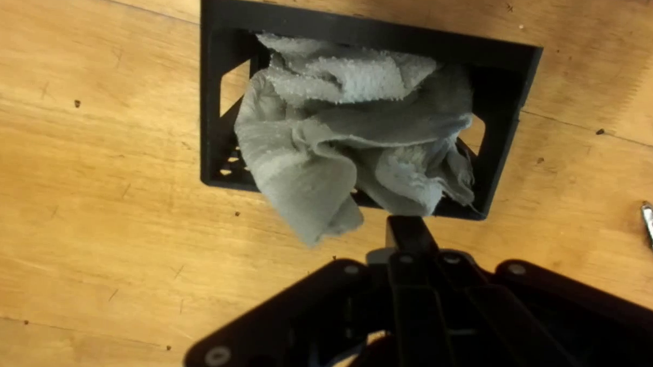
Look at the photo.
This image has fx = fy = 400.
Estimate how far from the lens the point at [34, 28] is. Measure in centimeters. 27.9cm or so.
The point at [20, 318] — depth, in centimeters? Close to 37.9cm.
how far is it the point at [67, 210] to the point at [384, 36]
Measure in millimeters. Just about 309mm.
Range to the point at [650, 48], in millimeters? Somewhere near 276mm.
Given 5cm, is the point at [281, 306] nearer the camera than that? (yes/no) no
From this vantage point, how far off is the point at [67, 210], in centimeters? 33.4cm or so.
